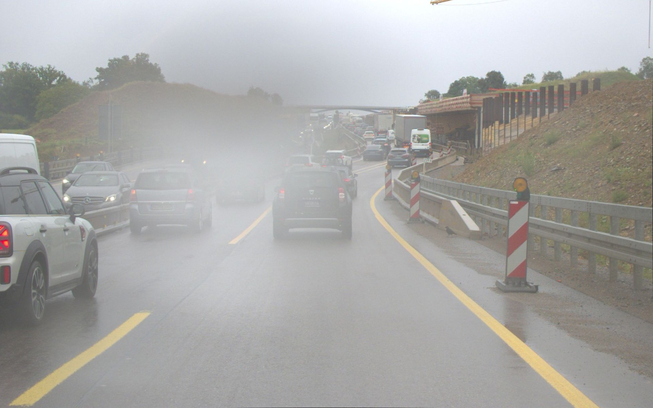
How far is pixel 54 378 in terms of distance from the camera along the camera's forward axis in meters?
8.89

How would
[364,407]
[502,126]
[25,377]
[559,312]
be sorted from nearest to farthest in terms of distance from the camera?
[364,407], [25,377], [559,312], [502,126]

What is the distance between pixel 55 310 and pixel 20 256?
59 centimetres

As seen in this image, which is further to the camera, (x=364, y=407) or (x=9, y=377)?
(x=9, y=377)

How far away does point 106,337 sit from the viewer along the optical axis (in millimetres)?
10961

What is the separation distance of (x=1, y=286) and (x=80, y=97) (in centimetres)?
187

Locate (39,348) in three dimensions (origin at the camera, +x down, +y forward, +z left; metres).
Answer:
(1.42, 11.16, 2.72)

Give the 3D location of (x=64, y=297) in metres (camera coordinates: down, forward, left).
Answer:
(0.90, 10.75, 2.39)

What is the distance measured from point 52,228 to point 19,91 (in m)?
1.28

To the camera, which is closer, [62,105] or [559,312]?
[62,105]

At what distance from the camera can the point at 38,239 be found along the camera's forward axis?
35.4 ft

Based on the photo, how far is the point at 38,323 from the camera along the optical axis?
10681 millimetres

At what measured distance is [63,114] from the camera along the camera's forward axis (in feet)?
35.3

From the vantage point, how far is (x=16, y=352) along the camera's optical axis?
10.6 m

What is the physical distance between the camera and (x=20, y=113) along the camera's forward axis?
1073 centimetres

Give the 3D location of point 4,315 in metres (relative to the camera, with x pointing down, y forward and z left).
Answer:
(1.05, 10.63, 2.92)

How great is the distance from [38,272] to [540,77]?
24.6ft

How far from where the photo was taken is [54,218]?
1080cm

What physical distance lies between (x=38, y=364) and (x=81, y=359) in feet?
1.34

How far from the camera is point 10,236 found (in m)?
10.7

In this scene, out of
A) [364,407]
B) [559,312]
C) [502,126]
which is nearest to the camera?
[364,407]

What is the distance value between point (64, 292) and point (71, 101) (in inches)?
69.2

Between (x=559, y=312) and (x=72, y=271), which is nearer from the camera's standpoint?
(x=72, y=271)
